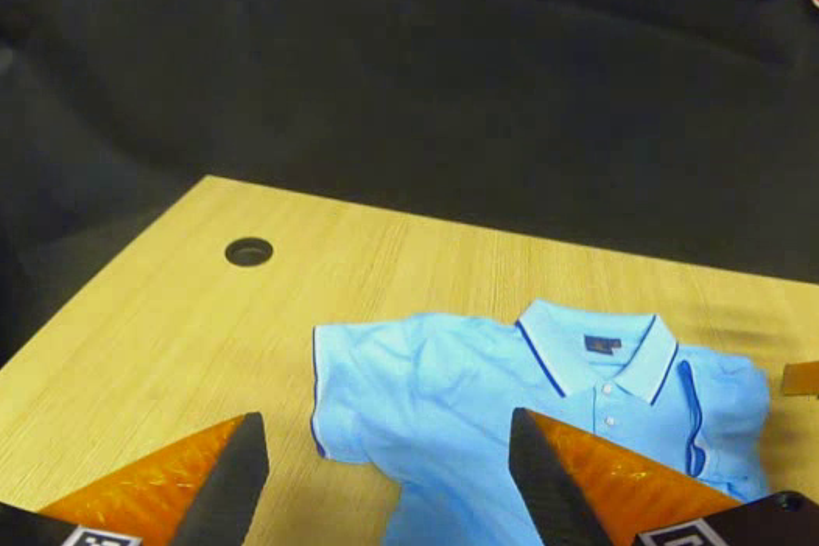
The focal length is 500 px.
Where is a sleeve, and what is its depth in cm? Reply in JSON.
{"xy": [362, 353], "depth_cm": 43.5}
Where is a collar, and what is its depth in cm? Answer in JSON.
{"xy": [555, 327], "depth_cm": 46.3}
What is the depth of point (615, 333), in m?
0.455
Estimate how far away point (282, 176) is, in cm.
61.9
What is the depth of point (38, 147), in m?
0.537
